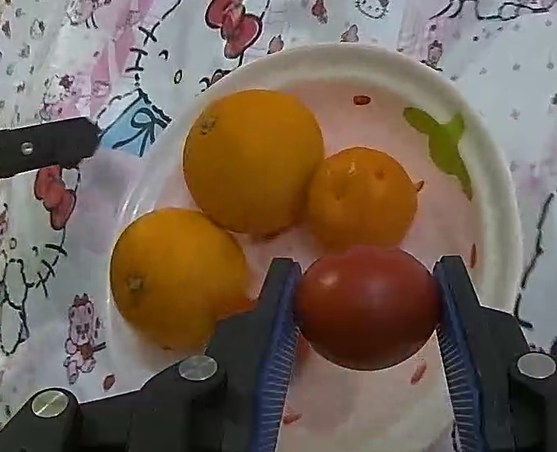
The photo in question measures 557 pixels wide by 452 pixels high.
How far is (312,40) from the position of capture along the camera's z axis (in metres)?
0.252

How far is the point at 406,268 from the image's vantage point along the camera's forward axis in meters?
0.109

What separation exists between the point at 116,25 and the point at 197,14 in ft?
0.228

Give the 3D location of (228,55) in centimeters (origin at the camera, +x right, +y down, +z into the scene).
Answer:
(-3.1, -9.6, 27.8)

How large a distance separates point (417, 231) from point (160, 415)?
0.148 meters

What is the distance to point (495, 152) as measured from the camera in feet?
0.543

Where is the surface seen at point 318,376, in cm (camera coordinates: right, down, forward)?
(1.5, 6.2, 20.3)

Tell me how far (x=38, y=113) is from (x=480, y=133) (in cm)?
28.2

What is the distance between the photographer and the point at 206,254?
20.2 centimetres

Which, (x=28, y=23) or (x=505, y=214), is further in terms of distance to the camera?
(x=28, y=23)

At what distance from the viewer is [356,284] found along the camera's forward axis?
4.18 inches

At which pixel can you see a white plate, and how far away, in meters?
(495, 174), 0.166 meters

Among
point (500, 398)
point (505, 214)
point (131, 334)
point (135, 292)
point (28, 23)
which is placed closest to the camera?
point (500, 398)

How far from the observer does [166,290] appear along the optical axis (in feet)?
0.646

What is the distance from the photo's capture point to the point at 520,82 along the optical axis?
188 millimetres

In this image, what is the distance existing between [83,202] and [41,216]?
0.036m

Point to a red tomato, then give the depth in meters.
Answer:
(367, 313), 0.104 meters

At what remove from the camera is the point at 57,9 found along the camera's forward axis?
0.377m

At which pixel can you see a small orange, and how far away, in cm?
[361,197], 18.4 cm

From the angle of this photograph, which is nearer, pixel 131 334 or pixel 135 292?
pixel 135 292
